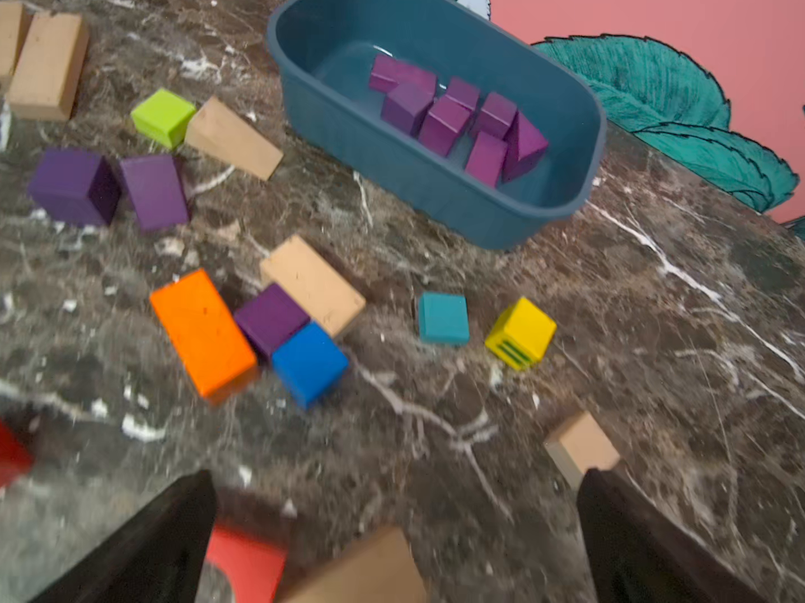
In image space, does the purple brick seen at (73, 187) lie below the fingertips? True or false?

False.

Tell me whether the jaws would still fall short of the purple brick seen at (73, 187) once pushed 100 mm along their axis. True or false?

true

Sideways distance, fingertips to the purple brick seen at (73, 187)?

I'd say 17.9 cm to the left.

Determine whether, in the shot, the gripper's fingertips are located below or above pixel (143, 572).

The gripper's fingertips appear above pixel (143, 572) in the shot.

